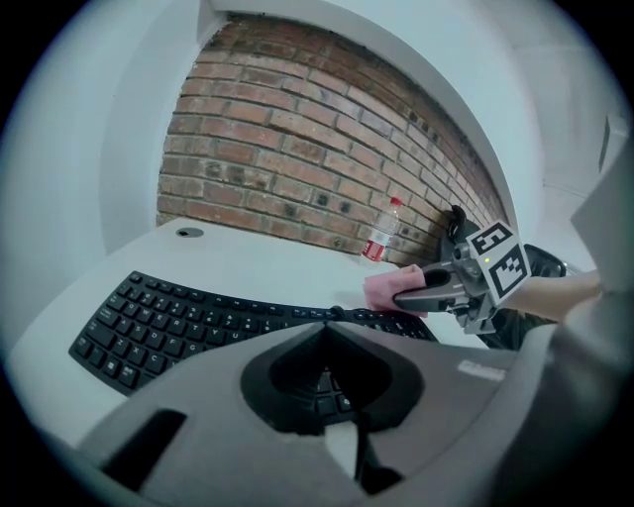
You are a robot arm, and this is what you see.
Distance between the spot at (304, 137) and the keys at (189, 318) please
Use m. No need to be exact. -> About 0.46 m.
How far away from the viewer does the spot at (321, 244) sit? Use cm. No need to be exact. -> About 50 cm.
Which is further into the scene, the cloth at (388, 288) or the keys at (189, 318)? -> The cloth.
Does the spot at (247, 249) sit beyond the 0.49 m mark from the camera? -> No.
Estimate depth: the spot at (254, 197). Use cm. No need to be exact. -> About 39 cm.
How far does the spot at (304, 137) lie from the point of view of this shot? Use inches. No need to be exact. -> About 14 in.
